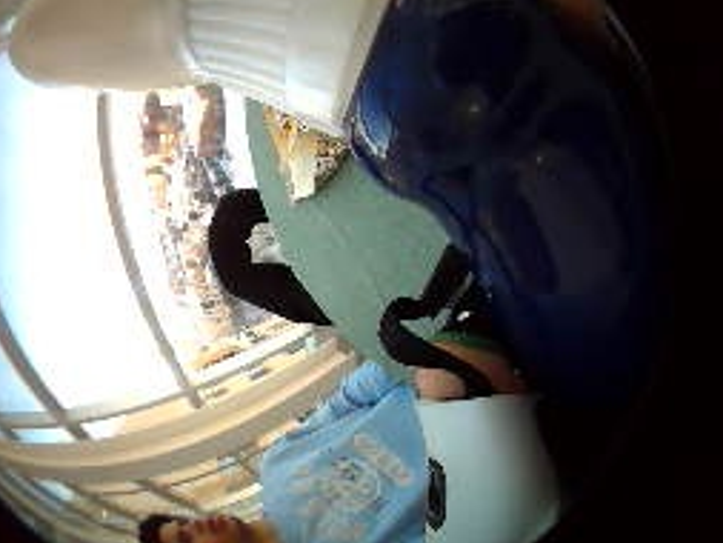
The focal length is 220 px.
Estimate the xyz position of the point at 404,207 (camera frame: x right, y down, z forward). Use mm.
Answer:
(53, -75, 263)

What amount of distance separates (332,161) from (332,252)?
0.509 feet

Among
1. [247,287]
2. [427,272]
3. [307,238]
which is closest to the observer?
[427,272]

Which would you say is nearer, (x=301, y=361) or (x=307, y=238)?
(x=307, y=238)

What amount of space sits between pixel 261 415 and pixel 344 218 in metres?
1.485

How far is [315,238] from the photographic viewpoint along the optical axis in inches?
15.67

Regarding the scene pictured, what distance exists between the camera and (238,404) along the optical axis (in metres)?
1.257

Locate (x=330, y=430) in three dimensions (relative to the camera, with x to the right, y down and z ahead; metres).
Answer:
(-0.051, 0.371, 0.459)

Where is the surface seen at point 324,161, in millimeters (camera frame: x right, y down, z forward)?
(-46, -152, 279)

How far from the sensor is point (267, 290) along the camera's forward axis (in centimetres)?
73.9

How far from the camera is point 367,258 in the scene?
332 mm

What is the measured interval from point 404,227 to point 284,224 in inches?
11.28

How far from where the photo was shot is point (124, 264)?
2.393ft

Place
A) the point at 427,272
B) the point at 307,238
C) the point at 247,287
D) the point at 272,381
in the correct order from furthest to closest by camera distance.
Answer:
the point at 272,381 → the point at 247,287 → the point at 307,238 → the point at 427,272

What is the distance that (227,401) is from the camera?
47.78 inches

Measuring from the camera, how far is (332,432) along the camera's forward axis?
0.443 m

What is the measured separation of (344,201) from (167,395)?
1838 millimetres

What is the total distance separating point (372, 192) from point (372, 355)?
28.3 cm

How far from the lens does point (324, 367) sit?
171.1 cm

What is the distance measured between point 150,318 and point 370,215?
1.402 m

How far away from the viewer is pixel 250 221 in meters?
0.719

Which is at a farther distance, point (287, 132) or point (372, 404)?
point (372, 404)

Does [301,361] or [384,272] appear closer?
[384,272]
